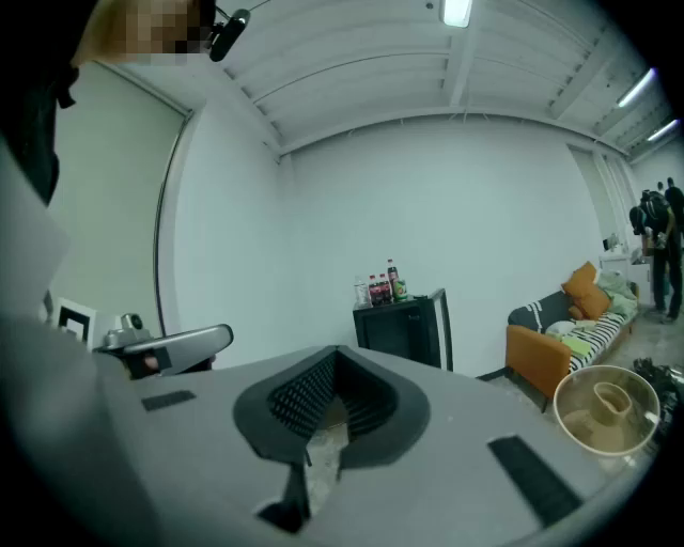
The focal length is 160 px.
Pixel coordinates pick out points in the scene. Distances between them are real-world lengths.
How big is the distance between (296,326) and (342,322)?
0.41 m

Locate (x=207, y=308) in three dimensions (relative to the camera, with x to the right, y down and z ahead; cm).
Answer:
(-64.5, 19.3, 64.1)

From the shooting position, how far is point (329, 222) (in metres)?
1.48

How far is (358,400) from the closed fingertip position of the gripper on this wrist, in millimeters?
41

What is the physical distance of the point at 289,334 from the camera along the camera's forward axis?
121.0 centimetres

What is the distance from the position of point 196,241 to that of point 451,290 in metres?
1.77

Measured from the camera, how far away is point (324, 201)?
1.50 m

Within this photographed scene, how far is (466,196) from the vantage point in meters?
1.17

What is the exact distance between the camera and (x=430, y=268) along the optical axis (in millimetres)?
1258

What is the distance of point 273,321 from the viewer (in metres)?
1.08

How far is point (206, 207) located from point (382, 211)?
1301 mm

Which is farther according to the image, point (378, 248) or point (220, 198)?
point (378, 248)

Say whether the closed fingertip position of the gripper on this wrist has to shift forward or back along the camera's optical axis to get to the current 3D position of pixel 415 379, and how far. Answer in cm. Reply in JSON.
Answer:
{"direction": "back", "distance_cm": 4.4}

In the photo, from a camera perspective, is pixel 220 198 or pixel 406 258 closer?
pixel 220 198

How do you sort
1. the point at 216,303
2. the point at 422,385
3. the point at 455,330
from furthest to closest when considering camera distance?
the point at 455,330
the point at 216,303
the point at 422,385

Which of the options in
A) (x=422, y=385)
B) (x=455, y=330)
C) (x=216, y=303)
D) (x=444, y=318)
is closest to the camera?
(x=422, y=385)

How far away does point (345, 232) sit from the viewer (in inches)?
56.89

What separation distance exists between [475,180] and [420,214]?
684 mm

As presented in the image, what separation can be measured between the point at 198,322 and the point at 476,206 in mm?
2104

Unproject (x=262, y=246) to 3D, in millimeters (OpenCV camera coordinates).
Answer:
(-594, -168, 1142)

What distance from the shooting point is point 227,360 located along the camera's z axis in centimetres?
65.8

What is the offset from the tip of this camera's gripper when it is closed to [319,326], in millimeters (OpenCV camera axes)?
(-200, 489, 1347)

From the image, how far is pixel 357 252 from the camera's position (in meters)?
1.42

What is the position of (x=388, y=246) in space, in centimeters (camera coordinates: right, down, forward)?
(40.7, -19.2, 135.3)

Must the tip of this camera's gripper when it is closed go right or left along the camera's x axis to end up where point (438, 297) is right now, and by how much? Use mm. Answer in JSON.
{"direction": "right", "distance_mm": 561}

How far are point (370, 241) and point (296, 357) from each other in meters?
1.36

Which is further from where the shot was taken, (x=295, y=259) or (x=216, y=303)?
(x=295, y=259)
